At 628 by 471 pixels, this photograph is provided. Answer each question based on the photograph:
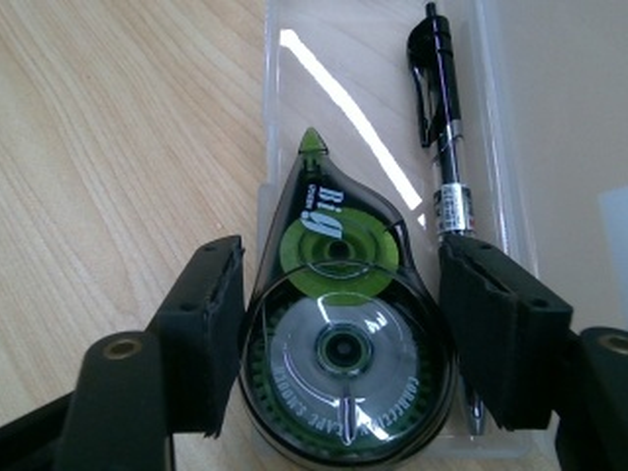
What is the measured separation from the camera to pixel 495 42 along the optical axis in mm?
165

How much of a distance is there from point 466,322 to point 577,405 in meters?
0.024

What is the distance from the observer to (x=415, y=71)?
0.508 ft

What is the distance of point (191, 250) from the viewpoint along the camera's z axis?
14.1 cm

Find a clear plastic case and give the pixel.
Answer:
[283,118]

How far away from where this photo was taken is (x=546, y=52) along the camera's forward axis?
164 mm

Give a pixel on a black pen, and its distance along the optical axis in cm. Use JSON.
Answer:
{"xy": [442, 126], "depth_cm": 14.3}

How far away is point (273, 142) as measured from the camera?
15.2 cm

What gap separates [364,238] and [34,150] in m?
0.128

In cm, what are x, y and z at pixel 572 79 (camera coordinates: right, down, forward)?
(9.7, -5.9, 16.1)

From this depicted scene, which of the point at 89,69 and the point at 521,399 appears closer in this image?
the point at 521,399

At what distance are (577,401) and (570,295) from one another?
0.086m

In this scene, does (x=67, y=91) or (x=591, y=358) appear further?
(x=67, y=91)

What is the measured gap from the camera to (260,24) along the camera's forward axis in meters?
0.167

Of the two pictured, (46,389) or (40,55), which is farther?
(40,55)

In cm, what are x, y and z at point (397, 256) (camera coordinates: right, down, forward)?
(1.8, 0.5, 9.5)

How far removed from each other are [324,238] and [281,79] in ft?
0.291

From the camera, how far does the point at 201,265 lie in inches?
3.27

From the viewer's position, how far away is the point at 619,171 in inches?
5.93
